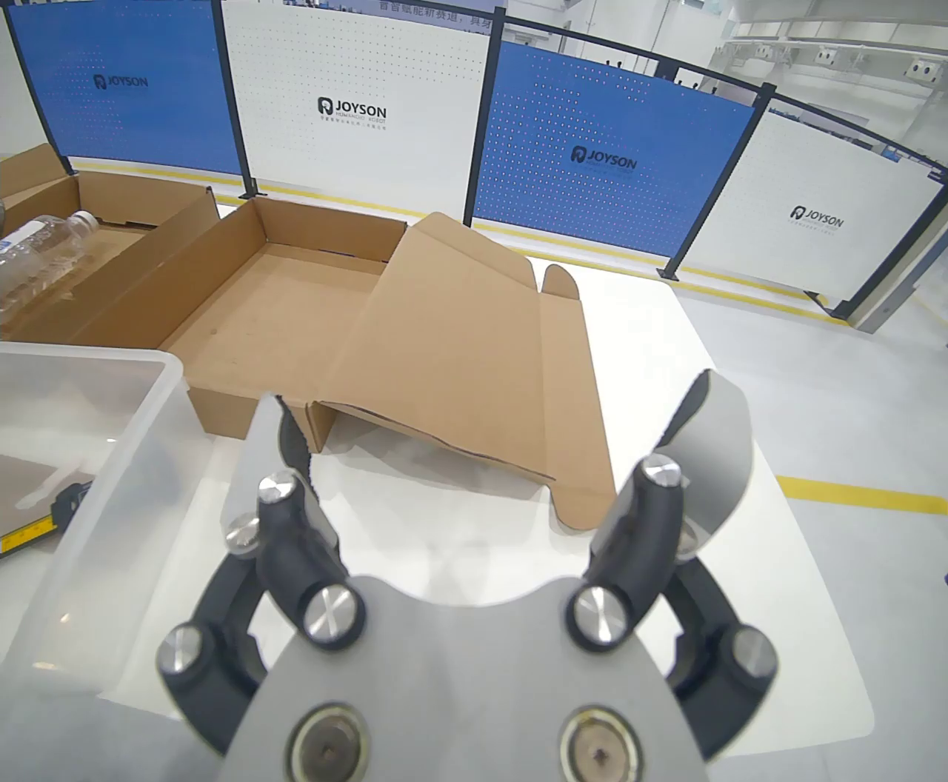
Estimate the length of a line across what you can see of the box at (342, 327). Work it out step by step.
Physical size ≈ 47.8 cm
Opposite edges: (143, 275), (597, 394)
Size in pixels = √((597 - 143)² + (394 - 275)²) = 469 px
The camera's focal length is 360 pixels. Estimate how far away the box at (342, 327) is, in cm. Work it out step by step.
Depth = focal length × physical size / size in pixels = 360 × 47.8 / 469 = 36.7 cm
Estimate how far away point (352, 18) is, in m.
1.69
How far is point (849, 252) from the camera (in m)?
2.15
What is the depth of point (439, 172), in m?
2.20
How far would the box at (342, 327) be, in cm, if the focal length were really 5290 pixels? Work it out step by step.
Depth = focal length × physical size / size in pixels = 5290 × 47.8 / 469 = 539.2 cm
